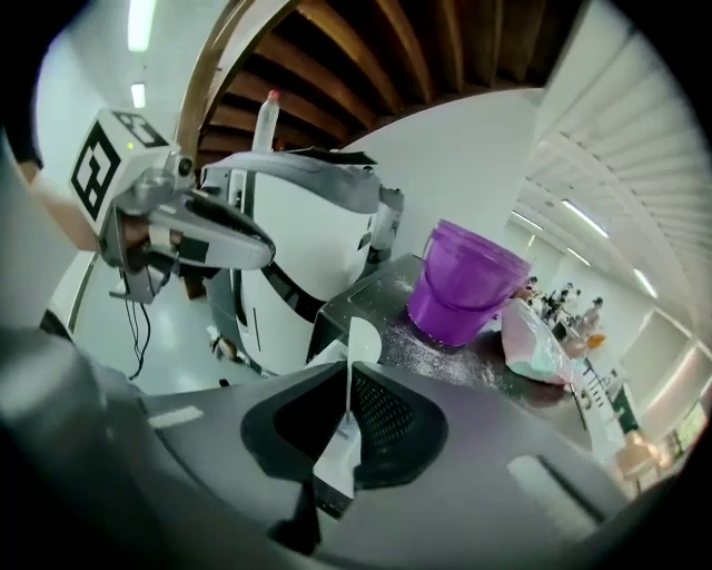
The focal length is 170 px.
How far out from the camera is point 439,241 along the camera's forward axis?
220mm

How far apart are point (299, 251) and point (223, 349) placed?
2.942 ft

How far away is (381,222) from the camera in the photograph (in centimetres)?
104.4

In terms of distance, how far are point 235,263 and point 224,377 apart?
1073 millimetres

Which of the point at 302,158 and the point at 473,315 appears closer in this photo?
the point at 473,315

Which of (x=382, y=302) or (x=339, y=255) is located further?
(x=339, y=255)

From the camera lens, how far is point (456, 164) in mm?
1082

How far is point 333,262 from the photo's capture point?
0.481 meters

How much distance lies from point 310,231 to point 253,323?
1.324ft

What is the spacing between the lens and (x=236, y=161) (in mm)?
384

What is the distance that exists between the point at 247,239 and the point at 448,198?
1560mm

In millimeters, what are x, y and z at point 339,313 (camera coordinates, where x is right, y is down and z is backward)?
(-19, 49, -241)

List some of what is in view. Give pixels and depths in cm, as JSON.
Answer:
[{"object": "white scoop", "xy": [359, 340], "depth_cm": 12.6}]

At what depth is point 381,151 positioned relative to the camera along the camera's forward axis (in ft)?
4.283

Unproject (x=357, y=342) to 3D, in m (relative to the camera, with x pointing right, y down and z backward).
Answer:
(0.004, 0.048, -0.124)

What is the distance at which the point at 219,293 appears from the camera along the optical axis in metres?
0.580

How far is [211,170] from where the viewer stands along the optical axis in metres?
0.405

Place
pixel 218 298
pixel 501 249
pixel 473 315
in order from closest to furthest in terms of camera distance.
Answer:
pixel 501 249 < pixel 473 315 < pixel 218 298
